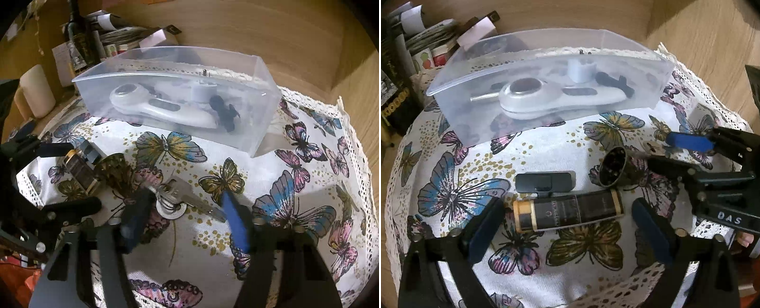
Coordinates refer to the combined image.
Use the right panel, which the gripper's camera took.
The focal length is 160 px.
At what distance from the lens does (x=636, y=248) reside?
0.096 metres

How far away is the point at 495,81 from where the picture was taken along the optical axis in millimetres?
98

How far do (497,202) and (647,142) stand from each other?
0.507ft

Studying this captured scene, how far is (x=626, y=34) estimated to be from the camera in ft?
1.125

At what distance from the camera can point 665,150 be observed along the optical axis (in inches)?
6.13

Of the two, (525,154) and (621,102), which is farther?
(621,102)

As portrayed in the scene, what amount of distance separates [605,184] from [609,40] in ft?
0.848

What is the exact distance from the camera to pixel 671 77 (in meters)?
0.300

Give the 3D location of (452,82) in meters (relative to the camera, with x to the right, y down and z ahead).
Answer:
(-0.083, -0.051, 0.080)

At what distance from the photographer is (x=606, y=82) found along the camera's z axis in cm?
14.2

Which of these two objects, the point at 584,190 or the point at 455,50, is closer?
the point at 584,190

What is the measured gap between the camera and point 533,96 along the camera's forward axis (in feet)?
0.412

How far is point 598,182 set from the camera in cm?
12.8

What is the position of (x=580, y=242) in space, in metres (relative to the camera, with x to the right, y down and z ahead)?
(0.007, 0.062, 0.099)

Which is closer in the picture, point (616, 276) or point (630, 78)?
point (616, 276)

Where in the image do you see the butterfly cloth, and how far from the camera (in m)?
(543,148), 0.143 m

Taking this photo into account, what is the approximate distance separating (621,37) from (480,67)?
241 millimetres

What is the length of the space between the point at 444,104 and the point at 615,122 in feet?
0.550
